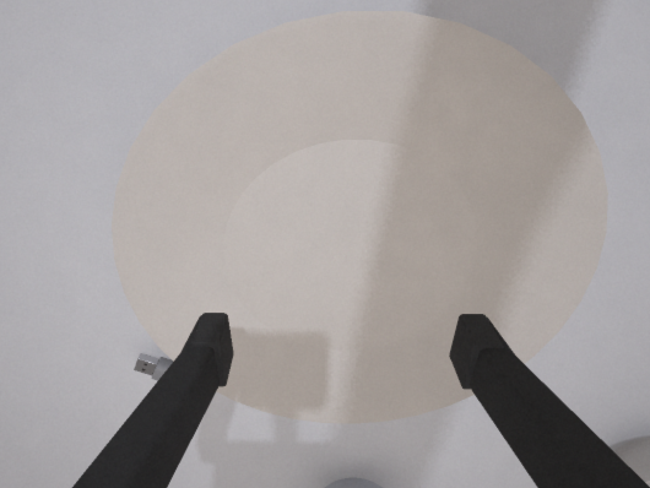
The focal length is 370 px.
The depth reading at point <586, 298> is 22cm.
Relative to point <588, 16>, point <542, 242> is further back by 4cm.
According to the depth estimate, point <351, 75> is 14cm from the camera.
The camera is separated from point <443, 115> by 15cm.
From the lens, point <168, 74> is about 15cm away.
